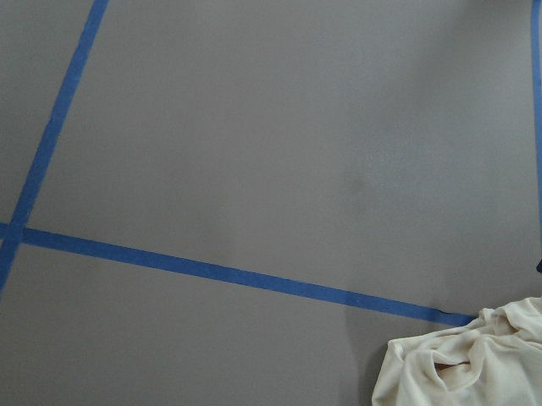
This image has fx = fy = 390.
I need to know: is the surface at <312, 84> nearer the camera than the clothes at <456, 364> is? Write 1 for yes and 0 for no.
0
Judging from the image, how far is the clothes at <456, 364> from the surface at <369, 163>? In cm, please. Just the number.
15.8
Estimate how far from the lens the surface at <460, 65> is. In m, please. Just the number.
0.365
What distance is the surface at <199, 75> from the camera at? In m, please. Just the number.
0.300
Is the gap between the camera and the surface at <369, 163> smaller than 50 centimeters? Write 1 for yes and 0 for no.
1
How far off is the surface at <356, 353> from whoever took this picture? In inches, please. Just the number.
10.8
